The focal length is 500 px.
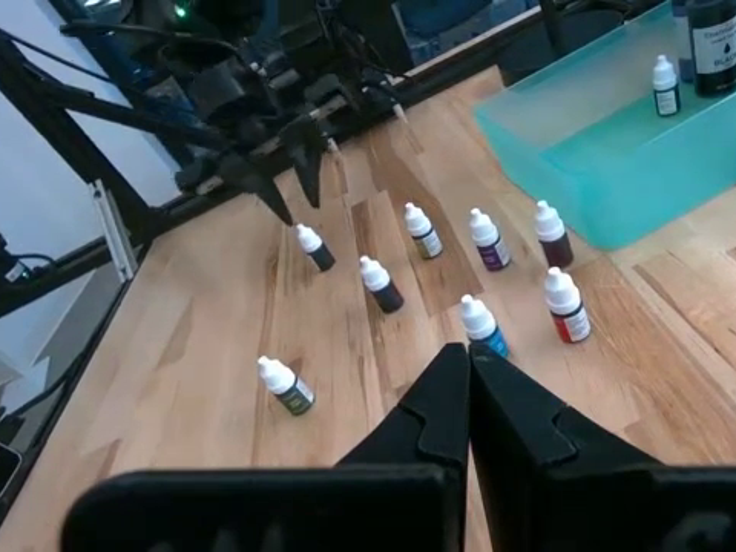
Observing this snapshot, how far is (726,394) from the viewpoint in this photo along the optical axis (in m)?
0.212

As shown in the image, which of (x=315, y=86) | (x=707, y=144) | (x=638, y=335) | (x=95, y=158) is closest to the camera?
(x=638, y=335)

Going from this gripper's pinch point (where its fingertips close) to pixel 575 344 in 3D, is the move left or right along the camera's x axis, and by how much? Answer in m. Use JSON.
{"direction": "right", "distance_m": 0.097}

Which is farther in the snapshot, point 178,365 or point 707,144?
point 178,365

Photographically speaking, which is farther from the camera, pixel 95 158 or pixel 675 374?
pixel 95 158

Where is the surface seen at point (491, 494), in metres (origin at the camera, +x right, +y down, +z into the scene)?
(0.020, 0.036, 0.079)

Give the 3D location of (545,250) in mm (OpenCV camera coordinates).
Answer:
(119, -17, 321)

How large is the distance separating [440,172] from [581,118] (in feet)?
0.484

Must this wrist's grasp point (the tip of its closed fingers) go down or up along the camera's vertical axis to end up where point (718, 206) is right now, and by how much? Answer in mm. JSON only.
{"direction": "up", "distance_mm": 64}

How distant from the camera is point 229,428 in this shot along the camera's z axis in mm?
367

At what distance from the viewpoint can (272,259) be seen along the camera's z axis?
1.798 ft

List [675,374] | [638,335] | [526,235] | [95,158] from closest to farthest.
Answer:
[675,374] → [638,335] → [526,235] → [95,158]

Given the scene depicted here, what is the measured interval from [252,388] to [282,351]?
0.036m

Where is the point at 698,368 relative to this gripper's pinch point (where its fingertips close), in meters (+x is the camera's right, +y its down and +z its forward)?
(0.140, 0.027, 0.120)

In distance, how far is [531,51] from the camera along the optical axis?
61.2 cm

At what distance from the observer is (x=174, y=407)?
0.421 meters

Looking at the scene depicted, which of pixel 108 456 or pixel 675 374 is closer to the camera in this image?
pixel 675 374

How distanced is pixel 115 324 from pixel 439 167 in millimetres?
415

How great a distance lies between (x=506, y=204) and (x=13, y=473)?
1.505 feet

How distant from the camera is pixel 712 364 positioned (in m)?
0.225

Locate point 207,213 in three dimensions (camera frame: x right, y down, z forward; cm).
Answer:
(-23.8, -9.3, 77.6)

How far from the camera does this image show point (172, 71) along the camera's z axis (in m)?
0.453

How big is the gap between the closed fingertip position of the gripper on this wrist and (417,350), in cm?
22.8

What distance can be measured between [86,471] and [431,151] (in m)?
0.445

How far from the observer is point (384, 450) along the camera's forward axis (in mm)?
61

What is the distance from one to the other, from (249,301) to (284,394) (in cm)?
18.7

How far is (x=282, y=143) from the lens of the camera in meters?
0.464
